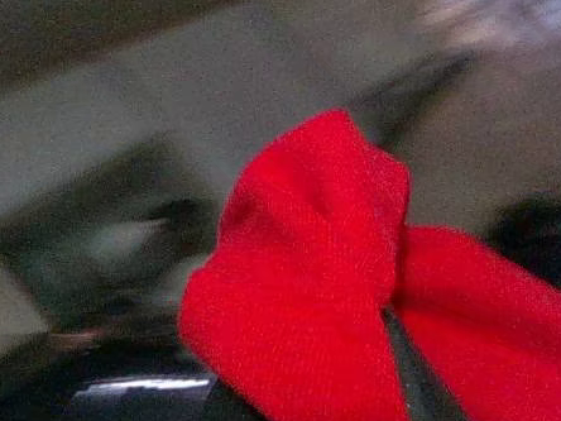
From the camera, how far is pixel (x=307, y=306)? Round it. 7 centimetres
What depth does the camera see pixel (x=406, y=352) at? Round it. 7 centimetres
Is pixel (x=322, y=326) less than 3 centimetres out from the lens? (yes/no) no
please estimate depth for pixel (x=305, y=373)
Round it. 6 centimetres
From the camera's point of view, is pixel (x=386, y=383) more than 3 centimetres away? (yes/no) yes
